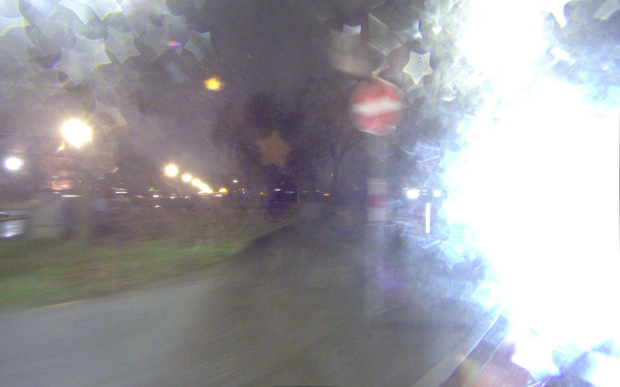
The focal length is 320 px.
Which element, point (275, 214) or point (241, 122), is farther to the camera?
point (241, 122)

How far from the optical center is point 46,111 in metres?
7.68

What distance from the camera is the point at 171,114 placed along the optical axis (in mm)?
8027

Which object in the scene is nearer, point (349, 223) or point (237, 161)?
point (349, 223)

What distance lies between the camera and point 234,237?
1002 cm

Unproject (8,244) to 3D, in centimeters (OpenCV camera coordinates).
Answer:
(-826, 147, 890)

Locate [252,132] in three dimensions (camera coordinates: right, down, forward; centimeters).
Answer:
(-494, -511, 2953)

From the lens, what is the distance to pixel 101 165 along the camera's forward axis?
68.8 meters

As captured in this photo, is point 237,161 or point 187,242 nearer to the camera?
point 187,242

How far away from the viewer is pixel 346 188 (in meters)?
79.2

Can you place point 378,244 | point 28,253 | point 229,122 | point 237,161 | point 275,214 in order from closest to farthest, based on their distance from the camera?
point 28,253
point 378,244
point 275,214
point 229,122
point 237,161

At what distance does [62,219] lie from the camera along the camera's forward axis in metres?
9.85

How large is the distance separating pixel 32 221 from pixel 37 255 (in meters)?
3.70

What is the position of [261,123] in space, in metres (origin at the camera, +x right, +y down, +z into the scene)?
(-3.89, -5.55, 27.86)

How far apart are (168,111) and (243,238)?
4.24 metres

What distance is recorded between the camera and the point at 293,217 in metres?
18.3

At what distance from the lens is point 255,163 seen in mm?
29513

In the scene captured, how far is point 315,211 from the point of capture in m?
22.3

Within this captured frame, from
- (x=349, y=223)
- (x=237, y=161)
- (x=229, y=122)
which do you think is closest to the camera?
(x=349, y=223)

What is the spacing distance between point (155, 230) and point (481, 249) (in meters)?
10.1

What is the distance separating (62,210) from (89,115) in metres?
3.32

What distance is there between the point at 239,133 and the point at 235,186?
4956 mm

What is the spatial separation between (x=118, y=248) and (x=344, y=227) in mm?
8677
